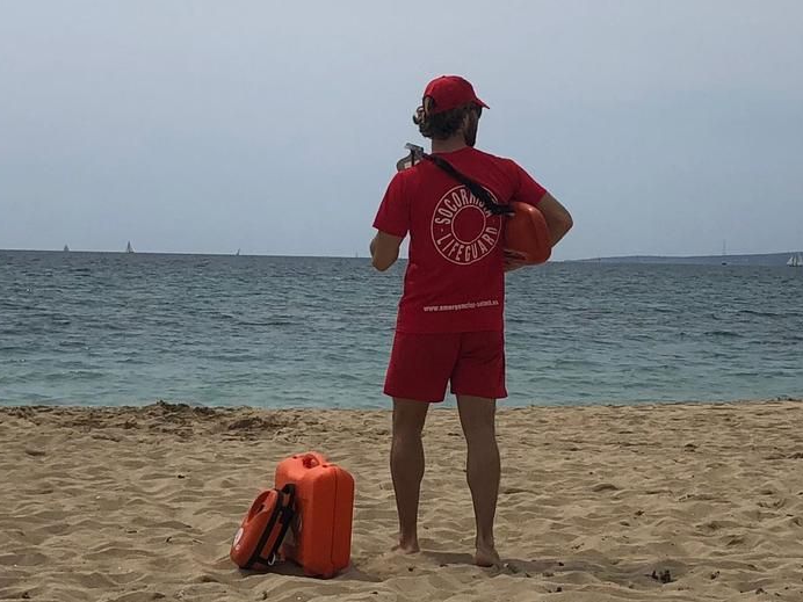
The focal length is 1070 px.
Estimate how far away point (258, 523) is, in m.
4.324
